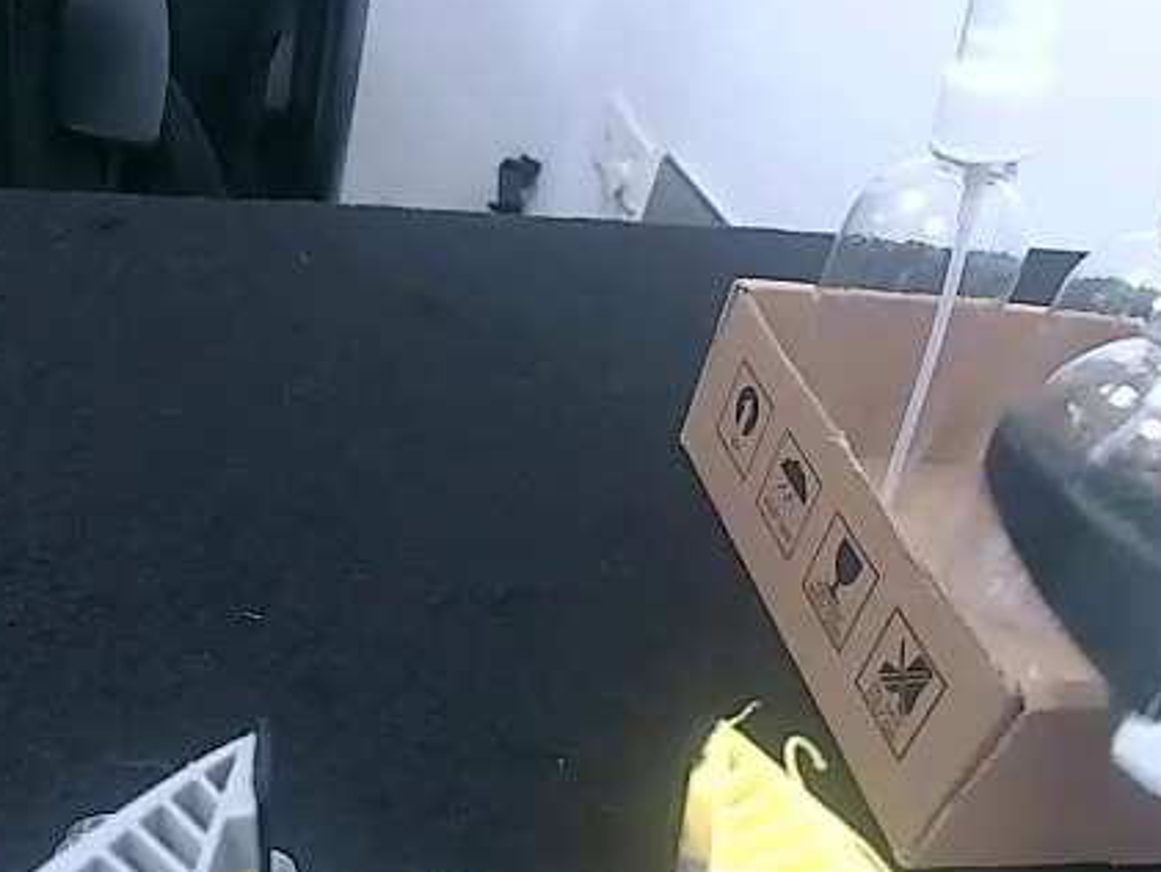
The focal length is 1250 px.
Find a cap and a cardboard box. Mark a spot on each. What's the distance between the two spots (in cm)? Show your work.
Cap: pixel (994, 100), depth: about 27.3 cm
Cardboard box: pixel (972, 727), depth: about 24.2 cm
Gap across the image: about 13.3 cm
Depth gap = 27.3 - 24.2 = 3.1 cm
Total distance = sqrt(gap across the image^2 + depth gap^2) = sqrt(13.3^2 + 3.1^2) = 13.7 cm
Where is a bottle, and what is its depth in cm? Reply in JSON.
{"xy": [939, 230], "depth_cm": 29.9}
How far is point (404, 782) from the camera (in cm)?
25.8
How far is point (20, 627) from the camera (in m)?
0.273
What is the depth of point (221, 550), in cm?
30.3
